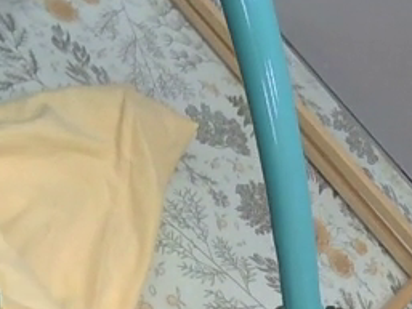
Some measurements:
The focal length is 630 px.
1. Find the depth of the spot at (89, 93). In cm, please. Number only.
55.7
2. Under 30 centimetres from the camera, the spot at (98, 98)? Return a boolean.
False
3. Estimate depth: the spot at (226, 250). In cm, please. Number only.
55.9
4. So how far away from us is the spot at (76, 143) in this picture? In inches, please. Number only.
20.6
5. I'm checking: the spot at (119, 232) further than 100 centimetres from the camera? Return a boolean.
False
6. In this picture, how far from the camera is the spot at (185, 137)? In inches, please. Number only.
22.8
